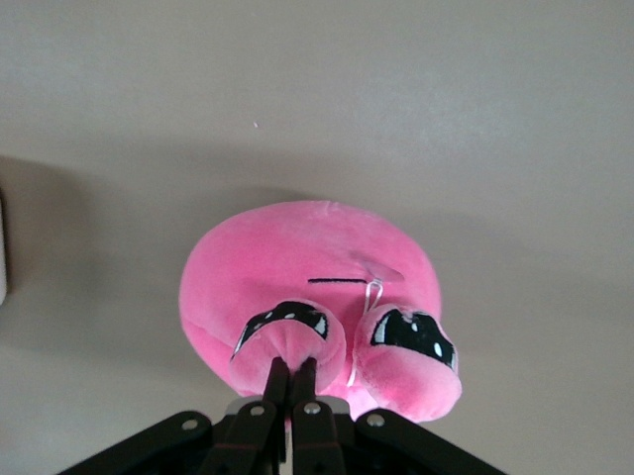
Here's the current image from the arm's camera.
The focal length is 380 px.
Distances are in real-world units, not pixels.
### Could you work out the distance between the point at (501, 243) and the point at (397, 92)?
Roughly 20.5 cm.

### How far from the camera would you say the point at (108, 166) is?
Roughly 44.6 cm.

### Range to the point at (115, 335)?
Roughly 50.4 cm.

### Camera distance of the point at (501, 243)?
Roughly 43.2 cm.

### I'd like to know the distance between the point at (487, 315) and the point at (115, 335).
Roughly 47.5 cm.

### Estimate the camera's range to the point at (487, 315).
Roughly 45.5 cm.

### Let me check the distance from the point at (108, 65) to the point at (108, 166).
Roughly 11.1 cm.

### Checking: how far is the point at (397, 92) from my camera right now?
Roughly 40.0 cm.

